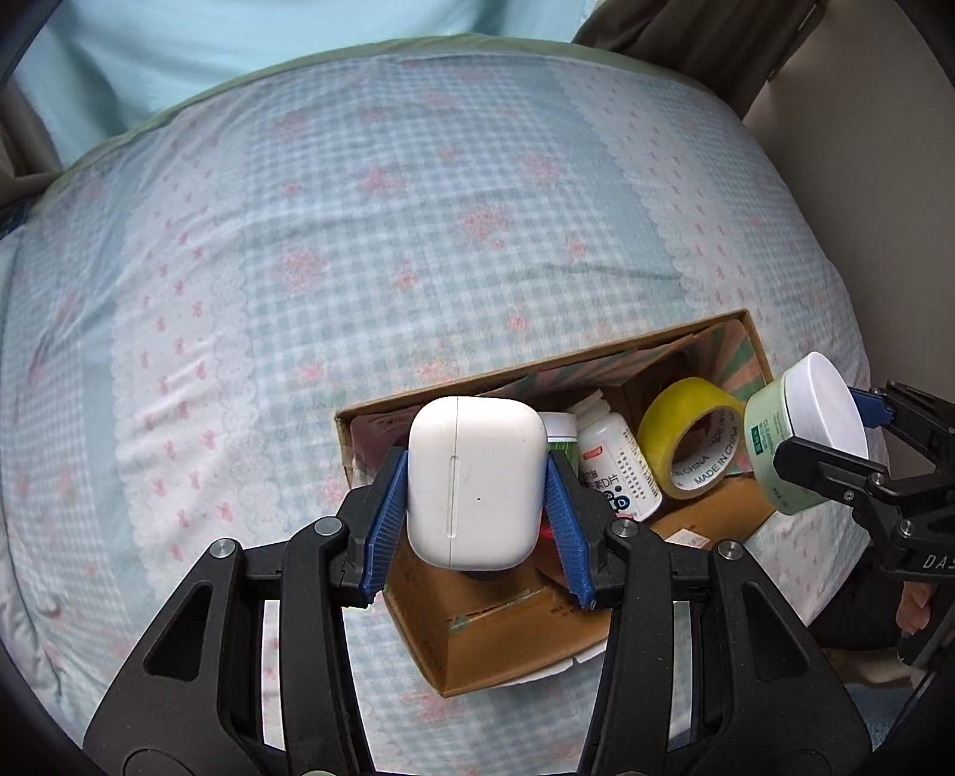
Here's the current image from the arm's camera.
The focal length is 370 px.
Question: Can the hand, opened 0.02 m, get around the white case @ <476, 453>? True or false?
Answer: False.

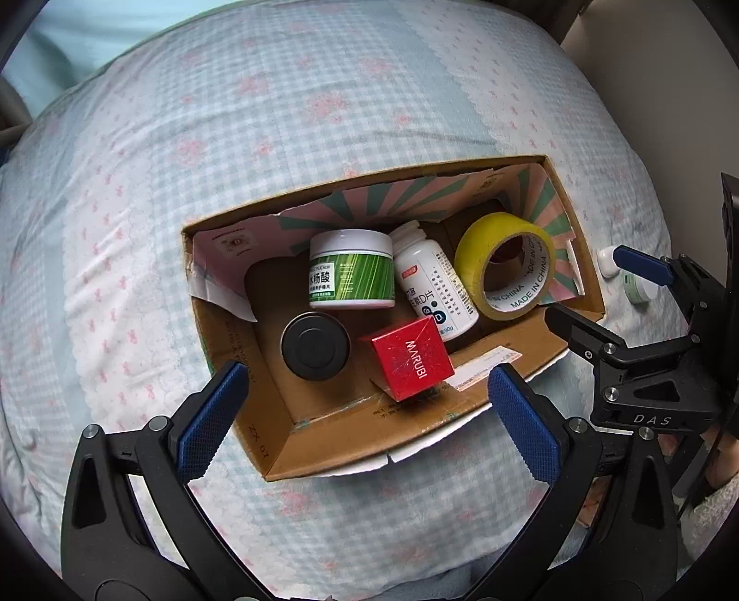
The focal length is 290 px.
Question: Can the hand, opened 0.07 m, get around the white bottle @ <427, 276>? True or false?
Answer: True.

